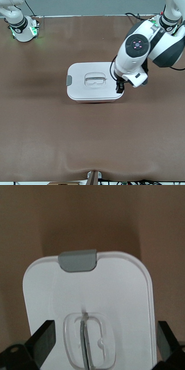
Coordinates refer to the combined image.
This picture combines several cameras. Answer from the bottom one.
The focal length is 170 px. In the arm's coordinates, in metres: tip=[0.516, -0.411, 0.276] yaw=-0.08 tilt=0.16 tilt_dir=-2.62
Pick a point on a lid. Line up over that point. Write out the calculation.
Lid: at (120, 290)
Spot straight below the gripper: (120, 289)
Offset right in the image ~ -0.001 m
Offset up in the image ~ -0.002 m
Image right, in the arm's axes = (cos(yaw), sin(yaw)) = (cos(-0.08), sin(-0.08)) = (0.997, -0.080)
Image up, in the arm's axes = (-sin(yaw), cos(yaw)) = (0.080, 0.997)
Move = offset right * image right + offset up * image up = -0.001 * (0.997, -0.080) + (-0.002) * (0.080, 0.997) = (-0.001, -0.002) m
Goal = tip + move = (0.516, -0.411) + (-0.001, -0.002) = (0.515, -0.413) m
Distance to move = sqrt((-0.001)**2 + (-0.002)**2) = 0.002 m
Lined up before the move (within 0.02 m)? 0.002 < 0.02, so yes
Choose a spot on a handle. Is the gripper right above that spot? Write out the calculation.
Handle: at (87, 343)
Spot straight below the gripper: (120, 289)
Offset right in the image ~ -0.063 m
Offset up in the image ~ -0.107 m
Image right, in the arm's axes = (cos(yaw), sin(yaw)) = (cos(-0.08), sin(-0.08)) = (0.997, -0.080)
Image up, in the arm's axes = (-sin(yaw), cos(yaw)) = (0.080, 0.997)
Move = offset right * image right + offset up * image up = -0.063 * (0.997, -0.080) + (-0.107) * (0.080, 0.997) = (-0.071, -0.102) m
Goal = tip + move = (0.516, -0.411) + (-0.071, -0.102) = (0.445, -0.513) m
Distance to move = sqrt((-0.071)**2 + (-0.102)**2) = 0.124 m
Lined up (within 0.02 m)? 0.124 >= 0.02, so no
